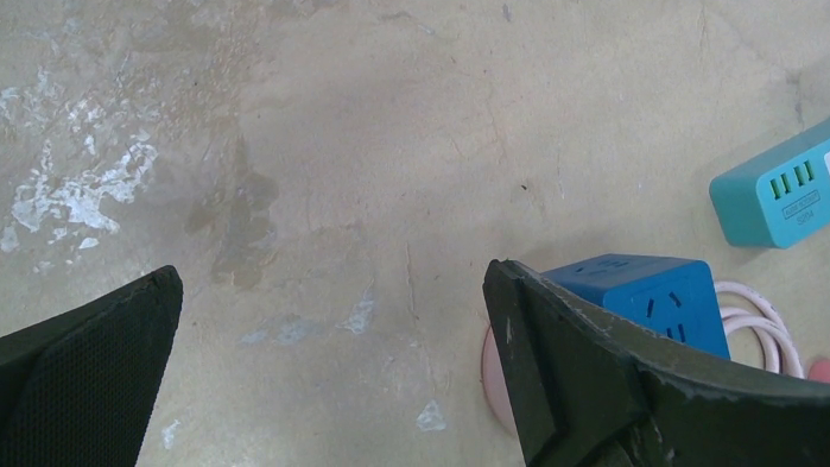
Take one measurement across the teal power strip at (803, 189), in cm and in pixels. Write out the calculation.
True size ≈ 5.8 cm
Edges: (780, 143), (822, 226)
Size in the image = √((822 - 780)² + (226 - 143)²) = 93 px
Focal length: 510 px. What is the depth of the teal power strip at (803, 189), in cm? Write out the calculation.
Depth = focal length × true size / size in the image = 510 × 5.8 / 93 = 31.8 cm
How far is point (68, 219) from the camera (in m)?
0.235
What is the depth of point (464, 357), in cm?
28.3
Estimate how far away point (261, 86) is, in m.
0.262
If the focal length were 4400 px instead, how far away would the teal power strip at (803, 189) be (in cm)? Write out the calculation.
Depth = focal length × true size / size in the image = 4400 × 5.8 / 93 = 274.4 cm
